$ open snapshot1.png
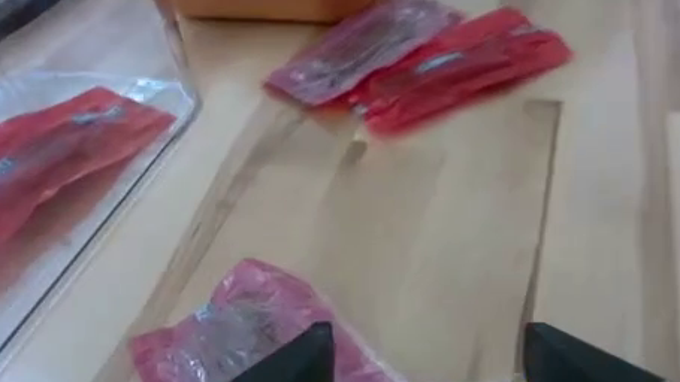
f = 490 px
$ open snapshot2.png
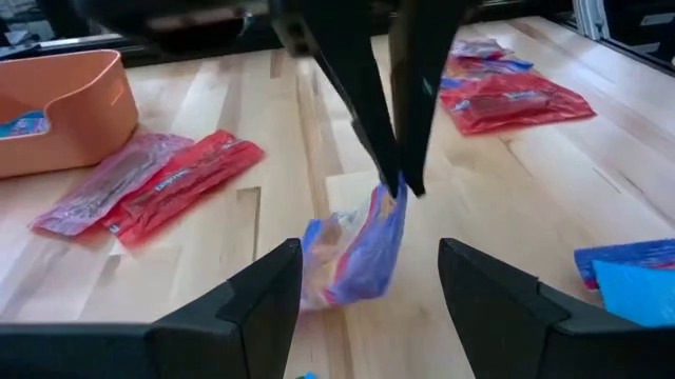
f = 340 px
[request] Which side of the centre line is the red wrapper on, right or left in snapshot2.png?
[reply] left
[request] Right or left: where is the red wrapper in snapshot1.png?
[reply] right
